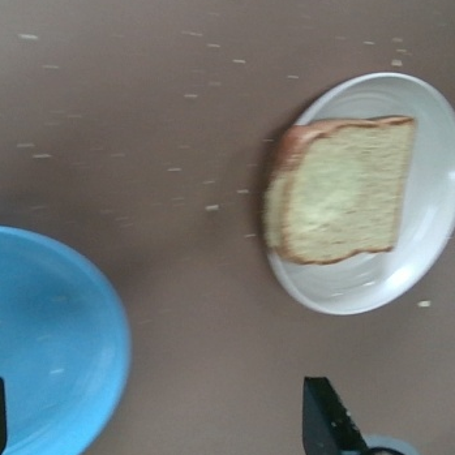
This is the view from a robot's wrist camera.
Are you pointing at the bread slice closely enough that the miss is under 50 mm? No
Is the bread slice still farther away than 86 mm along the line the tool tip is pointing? Yes
